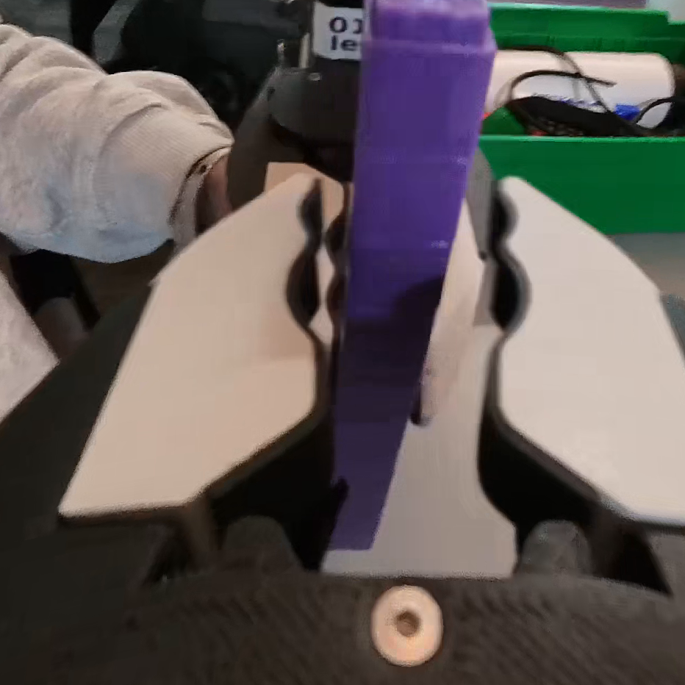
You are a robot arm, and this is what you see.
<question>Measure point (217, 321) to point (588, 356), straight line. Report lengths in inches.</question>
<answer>~2.1 in</answer>
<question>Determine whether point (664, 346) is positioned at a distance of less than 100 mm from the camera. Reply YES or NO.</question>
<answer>YES</answer>
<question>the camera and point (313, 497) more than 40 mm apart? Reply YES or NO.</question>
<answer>YES</answer>
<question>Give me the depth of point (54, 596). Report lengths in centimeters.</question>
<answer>~6.6 cm</answer>
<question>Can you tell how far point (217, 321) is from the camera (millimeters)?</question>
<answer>~91 mm</answer>
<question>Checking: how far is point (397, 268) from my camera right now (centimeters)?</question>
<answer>~11.6 cm</answer>
